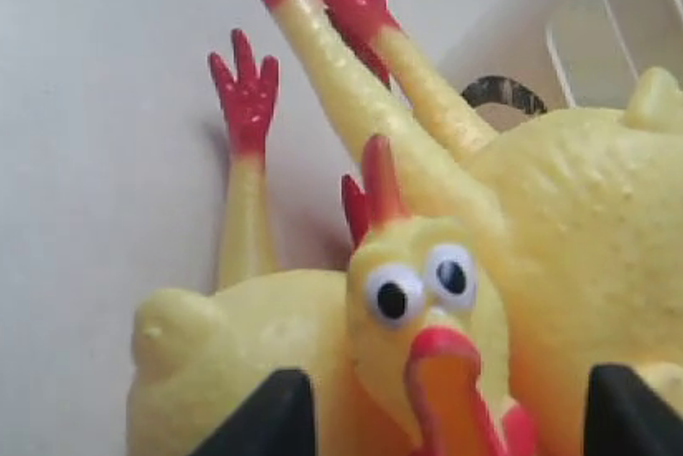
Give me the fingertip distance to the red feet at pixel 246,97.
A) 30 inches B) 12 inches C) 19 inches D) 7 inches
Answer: D
